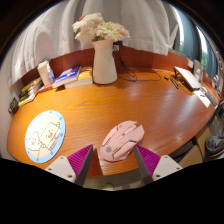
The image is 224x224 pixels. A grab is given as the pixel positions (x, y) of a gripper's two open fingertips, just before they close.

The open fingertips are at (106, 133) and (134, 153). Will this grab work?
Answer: Yes

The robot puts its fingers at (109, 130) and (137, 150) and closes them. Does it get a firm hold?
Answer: Yes

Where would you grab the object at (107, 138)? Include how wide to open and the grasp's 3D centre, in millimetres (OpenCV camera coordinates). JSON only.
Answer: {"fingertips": [[109, 130], [136, 151]], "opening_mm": 88, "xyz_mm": [25, 71, 205]}

